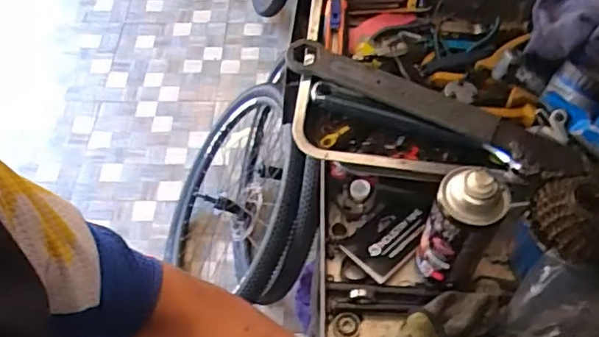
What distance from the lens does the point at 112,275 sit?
394 millimetres

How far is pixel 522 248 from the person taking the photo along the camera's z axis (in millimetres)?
636

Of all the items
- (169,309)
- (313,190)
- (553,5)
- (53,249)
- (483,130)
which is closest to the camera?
(53,249)

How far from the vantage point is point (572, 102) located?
0.62 metres

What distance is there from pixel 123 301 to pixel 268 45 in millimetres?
1783

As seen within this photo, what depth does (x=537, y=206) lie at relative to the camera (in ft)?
1.90

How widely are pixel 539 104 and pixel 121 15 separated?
1949 mm

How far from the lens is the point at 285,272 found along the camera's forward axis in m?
1.15

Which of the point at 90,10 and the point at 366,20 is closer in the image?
the point at 366,20

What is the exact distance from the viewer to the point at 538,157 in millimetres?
609

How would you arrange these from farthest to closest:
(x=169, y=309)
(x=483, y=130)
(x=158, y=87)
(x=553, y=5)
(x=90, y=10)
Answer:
1. (x=90, y=10)
2. (x=158, y=87)
3. (x=553, y=5)
4. (x=483, y=130)
5. (x=169, y=309)

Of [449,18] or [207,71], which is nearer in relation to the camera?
[449,18]

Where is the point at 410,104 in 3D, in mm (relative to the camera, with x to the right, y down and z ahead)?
(127, -72, 647)

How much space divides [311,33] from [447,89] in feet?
0.61

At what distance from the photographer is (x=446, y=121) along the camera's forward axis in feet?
2.09

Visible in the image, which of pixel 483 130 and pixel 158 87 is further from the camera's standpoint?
pixel 158 87

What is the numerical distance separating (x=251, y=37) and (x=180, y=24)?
0.30 metres

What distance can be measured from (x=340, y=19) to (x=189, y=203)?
3.489 ft

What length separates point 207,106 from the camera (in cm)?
194.3

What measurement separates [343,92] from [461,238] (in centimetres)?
22.5

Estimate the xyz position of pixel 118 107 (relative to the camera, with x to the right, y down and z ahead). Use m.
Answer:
(-0.625, -0.210, 1.966)

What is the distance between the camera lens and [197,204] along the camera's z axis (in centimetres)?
165.1

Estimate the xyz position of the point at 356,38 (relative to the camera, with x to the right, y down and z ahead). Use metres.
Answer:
(0.073, -0.167, 0.732)
